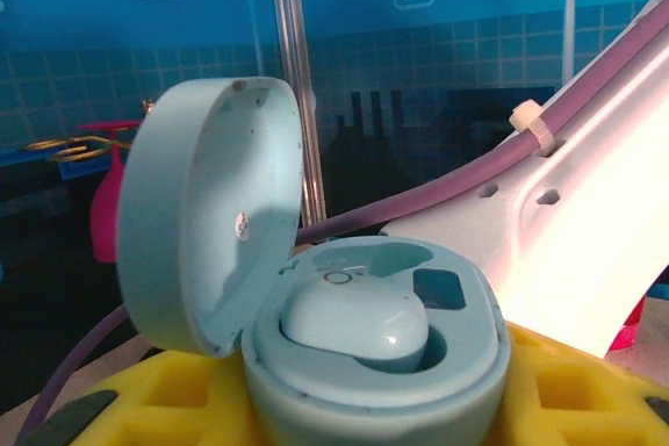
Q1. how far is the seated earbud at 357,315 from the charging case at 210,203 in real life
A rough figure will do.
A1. 30 millimetres.

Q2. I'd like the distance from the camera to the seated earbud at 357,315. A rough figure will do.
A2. 58 millimetres.

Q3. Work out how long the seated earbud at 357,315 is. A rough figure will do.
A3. 20 millimetres.

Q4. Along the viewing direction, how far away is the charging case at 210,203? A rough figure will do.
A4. 71 millimetres.

